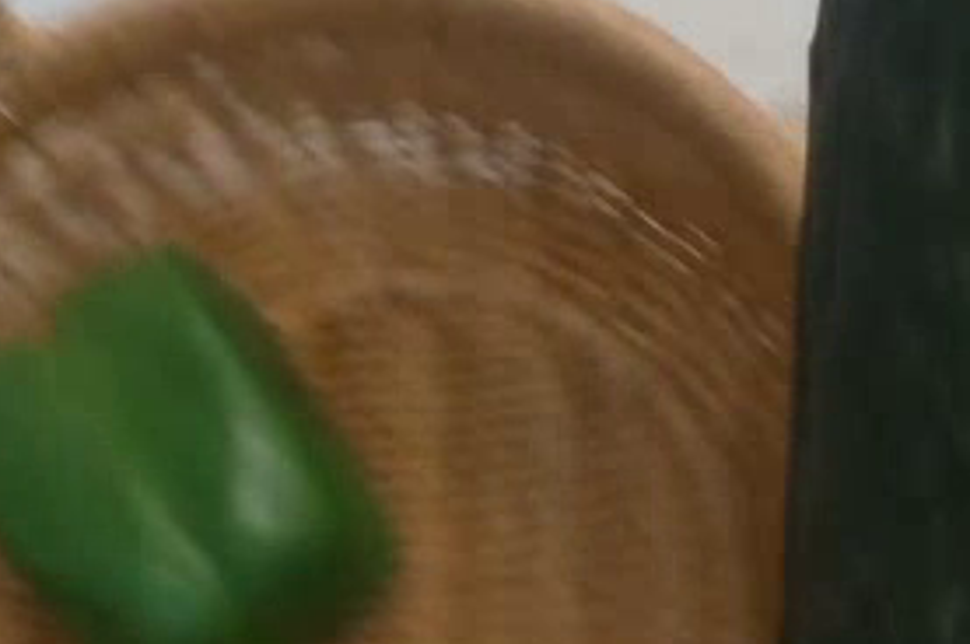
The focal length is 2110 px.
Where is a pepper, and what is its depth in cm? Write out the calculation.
Position in the image: (173, 523)
Edges: (30, 589), (306, 392)
Span in pixels = √((306 − 30)² + (589 − 392)²) = 339 px
True span ≈ 6.5 cm
Depth = focal length × true span ÷ span in pixels = 2110 × 6.5 ÷ 339 = 40.5 cm
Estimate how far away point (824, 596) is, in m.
0.153
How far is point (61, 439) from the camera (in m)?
0.402
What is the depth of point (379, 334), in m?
0.458
